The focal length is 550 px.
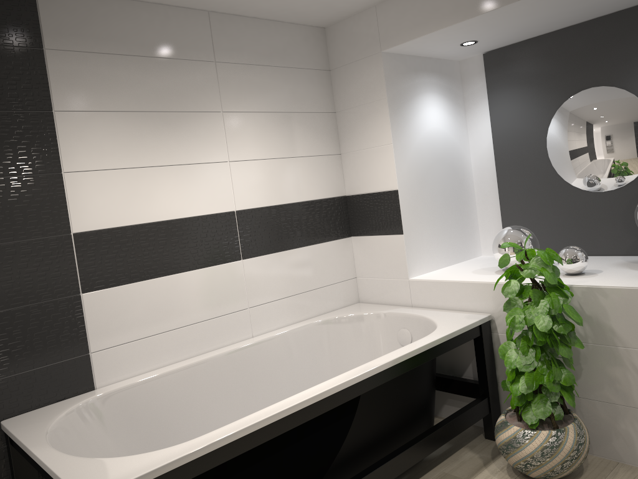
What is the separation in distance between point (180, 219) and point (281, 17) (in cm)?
140

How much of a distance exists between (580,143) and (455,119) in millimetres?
855

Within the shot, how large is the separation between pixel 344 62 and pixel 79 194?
6.13 ft

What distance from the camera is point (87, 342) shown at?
8.36 ft

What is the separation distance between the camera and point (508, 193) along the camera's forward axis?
147 inches

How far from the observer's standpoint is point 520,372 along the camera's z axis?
8.39ft

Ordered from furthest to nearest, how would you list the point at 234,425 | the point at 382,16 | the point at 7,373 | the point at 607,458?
the point at 382,16, the point at 607,458, the point at 7,373, the point at 234,425

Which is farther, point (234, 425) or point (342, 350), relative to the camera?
point (342, 350)

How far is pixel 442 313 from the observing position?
124 inches

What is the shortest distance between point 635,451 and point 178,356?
224 centimetres

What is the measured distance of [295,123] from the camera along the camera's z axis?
346 centimetres

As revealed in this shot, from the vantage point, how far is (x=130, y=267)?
2701 millimetres

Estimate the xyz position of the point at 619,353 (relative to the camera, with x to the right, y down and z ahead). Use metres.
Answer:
(1.39, 0.61, 2.55)

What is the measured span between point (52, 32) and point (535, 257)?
243cm

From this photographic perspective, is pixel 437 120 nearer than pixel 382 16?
No

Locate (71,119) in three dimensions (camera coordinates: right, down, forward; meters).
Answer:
(-1.14, -0.47, 2.55)

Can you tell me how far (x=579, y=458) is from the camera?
95.8 inches

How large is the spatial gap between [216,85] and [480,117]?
186 cm

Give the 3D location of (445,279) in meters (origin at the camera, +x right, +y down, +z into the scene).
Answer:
(0.74, 0.34, 3.23)

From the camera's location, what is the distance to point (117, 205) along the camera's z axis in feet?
8.77

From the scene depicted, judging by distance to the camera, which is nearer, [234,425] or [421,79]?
[234,425]

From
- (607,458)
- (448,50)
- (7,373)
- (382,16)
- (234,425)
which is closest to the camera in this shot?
(234,425)

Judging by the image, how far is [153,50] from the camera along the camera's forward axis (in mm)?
2840
